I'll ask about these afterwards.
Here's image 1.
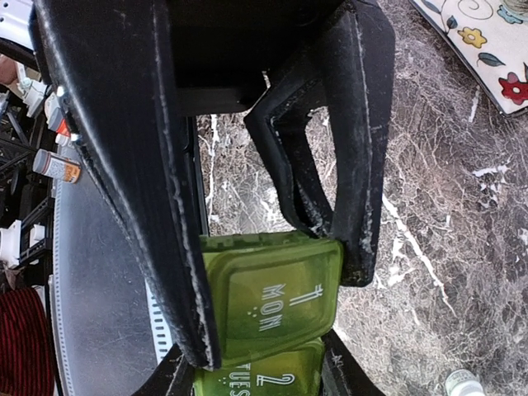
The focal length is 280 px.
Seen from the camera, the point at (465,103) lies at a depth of twenty-two centimetres.
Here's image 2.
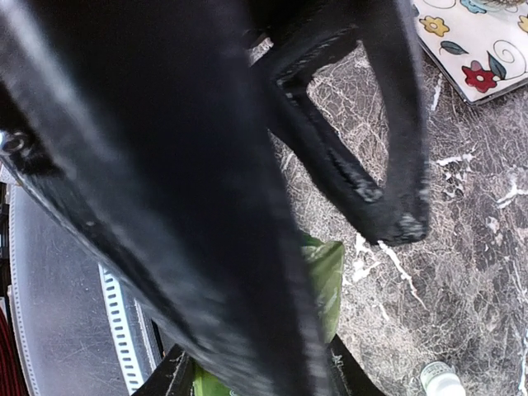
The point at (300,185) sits twenty-seven centimetres from the camera.
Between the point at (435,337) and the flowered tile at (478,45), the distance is thirty centimetres.
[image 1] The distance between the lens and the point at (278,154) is ten centimetres.
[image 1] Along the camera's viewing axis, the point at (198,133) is thirty-nine centimetres out.
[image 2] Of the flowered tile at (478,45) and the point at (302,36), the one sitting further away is the flowered tile at (478,45).
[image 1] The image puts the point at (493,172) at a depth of twenty centimetres.
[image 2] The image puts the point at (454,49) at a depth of twenty-two centimetres.
